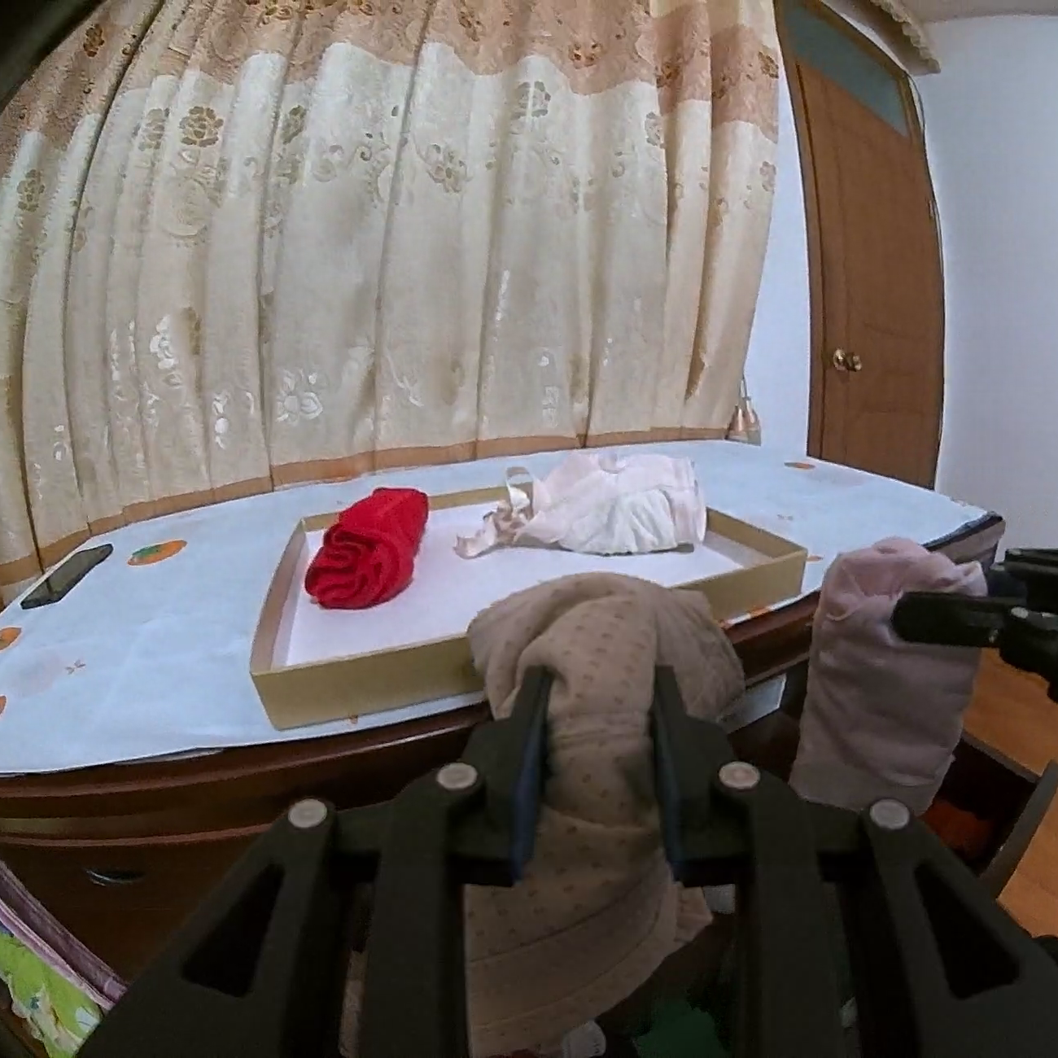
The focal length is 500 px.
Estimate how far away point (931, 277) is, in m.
1.285
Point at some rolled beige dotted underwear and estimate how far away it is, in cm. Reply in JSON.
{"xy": [606, 636], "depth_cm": 11.2}
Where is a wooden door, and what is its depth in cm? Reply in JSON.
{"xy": [875, 269], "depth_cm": 111.6}
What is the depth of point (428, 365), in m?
0.657
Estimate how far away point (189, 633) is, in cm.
23.9
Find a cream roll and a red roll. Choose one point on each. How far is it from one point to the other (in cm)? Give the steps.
Cream roll: pixel (614, 509), depth ≈ 34.6 cm
Red roll: pixel (366, 558), depth ≈ 26.7 cm
Offset across the image ≈ 15.0 cm
Depth offset = 34.6 - 26.7 = 7.9 cm
Straight-line distance = √(offset across the image² + depth offset²) = √(15.0² + 7.9²) = 17.0 cm
